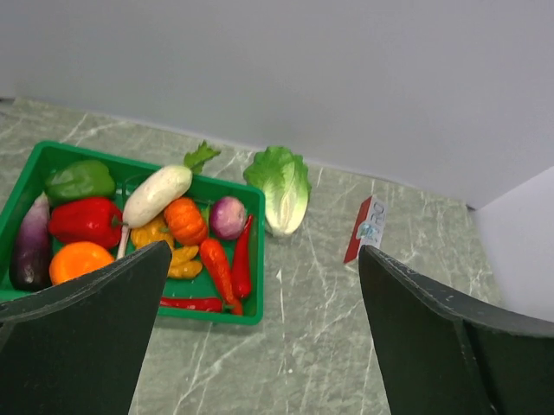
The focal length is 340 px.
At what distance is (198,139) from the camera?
0.715m

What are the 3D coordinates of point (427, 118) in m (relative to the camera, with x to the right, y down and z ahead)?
(0.312, -0.189, 0.694)

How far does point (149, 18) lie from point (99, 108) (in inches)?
9.01

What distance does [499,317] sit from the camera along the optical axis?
2.78 inches

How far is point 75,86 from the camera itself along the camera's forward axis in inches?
23.47

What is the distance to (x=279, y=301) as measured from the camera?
601 mm

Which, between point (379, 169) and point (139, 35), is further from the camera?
point (379, 169)

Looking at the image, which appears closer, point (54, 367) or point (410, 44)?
point (54, 367)

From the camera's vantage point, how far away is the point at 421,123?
2.325ft

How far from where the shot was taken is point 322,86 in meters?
0.621

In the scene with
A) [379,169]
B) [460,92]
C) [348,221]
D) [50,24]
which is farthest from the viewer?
[379,169]

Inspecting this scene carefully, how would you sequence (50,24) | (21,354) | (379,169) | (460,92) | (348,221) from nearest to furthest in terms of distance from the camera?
(21,354) < (50,24) < (460,92) < (348,221) < (379,169)

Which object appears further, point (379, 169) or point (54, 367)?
point (379, 169)

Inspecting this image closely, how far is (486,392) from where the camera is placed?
0.204 ft

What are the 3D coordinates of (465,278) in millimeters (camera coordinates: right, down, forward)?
(461, 168, 817)

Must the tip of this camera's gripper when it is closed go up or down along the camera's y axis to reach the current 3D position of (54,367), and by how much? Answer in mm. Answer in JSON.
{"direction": "down", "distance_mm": 17}

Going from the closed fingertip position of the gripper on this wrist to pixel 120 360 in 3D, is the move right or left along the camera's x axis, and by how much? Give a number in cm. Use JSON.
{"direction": "left", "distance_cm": 4.3}

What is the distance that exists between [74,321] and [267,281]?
54.1 centimetres

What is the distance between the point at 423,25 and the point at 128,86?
1.652ft

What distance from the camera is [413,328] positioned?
89mm

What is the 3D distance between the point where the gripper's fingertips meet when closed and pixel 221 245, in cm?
43.9

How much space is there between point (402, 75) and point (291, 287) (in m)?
0.432

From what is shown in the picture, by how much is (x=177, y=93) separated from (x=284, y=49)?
0.695ft

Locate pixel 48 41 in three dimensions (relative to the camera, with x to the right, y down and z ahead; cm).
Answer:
(-35.0, -26.1, 51.7)

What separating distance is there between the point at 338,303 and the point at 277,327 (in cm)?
13.7

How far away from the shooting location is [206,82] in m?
0.602

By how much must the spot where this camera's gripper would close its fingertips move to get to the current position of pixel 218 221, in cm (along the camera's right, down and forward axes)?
(-8.9, 0.2, 41.5)
